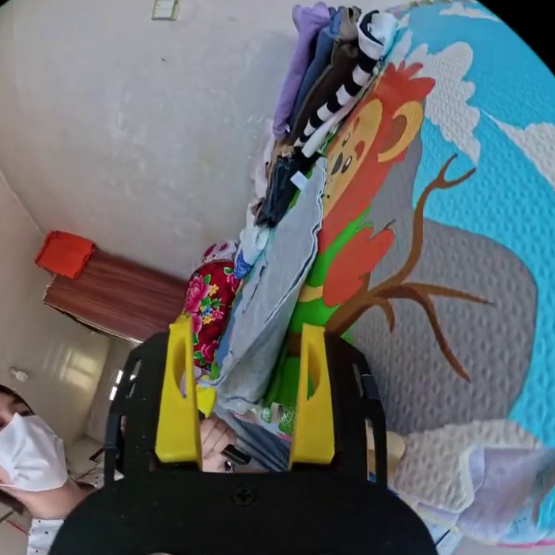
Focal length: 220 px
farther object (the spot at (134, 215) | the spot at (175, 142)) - The spot at (134, 215).
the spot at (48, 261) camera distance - 6.0 feet.
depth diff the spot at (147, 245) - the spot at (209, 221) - 1.2 feet.
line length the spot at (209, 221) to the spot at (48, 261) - 7.4 feet.
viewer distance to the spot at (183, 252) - 7.0 feet.
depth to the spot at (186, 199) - 5.1 feet.
